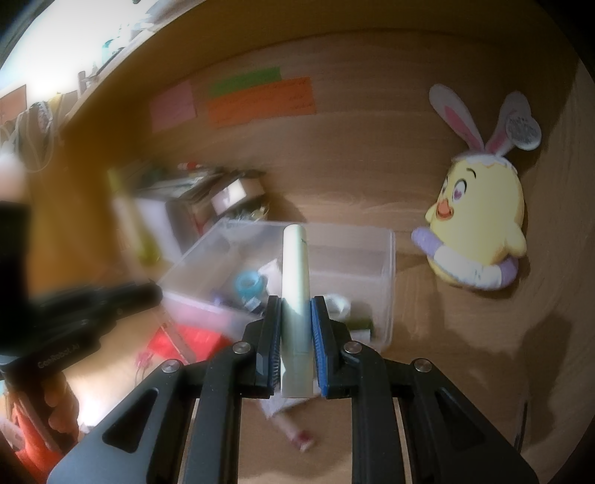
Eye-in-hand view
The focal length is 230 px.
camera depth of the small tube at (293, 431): 154 millimetres
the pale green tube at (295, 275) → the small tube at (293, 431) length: 148 millimetres
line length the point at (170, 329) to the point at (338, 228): 224 millimetres
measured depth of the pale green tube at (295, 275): 127 millimetres
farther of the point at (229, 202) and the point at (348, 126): the point at (229, 202)
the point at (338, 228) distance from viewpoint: 289 millimetres
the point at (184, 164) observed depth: 445 millimetres
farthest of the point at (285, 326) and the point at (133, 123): the point at (133, 123)
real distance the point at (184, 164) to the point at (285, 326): 466 millimetres
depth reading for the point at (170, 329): 164 millimetres
